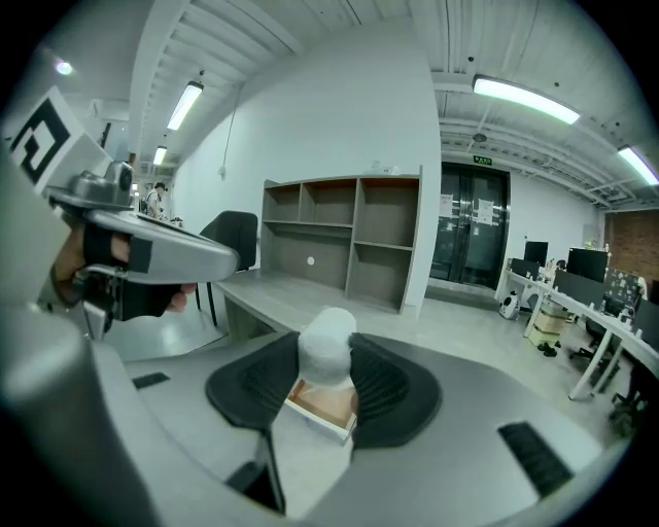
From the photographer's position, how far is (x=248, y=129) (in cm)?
113.4

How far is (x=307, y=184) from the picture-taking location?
0.79 meters

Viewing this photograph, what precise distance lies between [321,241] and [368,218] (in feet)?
0.98

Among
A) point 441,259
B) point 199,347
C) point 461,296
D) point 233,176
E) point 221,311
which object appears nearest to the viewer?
point 199,347

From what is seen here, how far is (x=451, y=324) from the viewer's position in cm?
167.4

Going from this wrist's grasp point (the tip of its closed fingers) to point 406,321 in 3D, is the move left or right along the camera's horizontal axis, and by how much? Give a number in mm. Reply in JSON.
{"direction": "right", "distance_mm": 313}

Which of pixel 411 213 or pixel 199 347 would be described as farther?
pixel 199 347

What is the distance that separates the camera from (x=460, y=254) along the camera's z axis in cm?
252.7

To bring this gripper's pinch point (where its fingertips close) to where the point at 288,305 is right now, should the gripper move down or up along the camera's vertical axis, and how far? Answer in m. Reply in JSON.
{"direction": "down", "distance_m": 0.134}

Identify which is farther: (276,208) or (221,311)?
(221,311)

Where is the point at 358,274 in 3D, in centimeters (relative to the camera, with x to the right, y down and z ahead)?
(16.2, 7.6, 80.5)

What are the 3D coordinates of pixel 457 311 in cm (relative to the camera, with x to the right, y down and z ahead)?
(212.1, 84.4, 203.0)

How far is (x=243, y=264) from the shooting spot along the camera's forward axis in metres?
1.06

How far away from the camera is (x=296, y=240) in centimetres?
98.8

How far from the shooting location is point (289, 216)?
38.53 inches

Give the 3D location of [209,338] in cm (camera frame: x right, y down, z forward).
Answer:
(-79.8, 52.7, 82.5)

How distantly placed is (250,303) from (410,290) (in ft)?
2.37

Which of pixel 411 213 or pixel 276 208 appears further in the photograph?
pixel 276 208

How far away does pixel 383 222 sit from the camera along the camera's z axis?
709 millimetres

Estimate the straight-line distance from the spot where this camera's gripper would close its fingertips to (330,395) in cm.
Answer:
46.1

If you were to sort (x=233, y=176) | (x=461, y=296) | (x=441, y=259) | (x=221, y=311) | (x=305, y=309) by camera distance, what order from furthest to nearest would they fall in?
1. (x=441, y=259)
2. (x=461, y=296)
3. (x=233, y=176)
4. (x=221, y=311)
5. (x=305, y=309)

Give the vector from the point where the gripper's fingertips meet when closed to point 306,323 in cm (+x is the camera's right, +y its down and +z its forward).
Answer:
(-6.7, 16.5, 39.5)

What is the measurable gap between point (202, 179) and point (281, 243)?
2014 mm

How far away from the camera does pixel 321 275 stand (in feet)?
3.04

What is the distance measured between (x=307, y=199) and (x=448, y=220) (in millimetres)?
3088

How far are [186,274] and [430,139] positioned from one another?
0.92 meters

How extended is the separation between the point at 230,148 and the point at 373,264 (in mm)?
1895
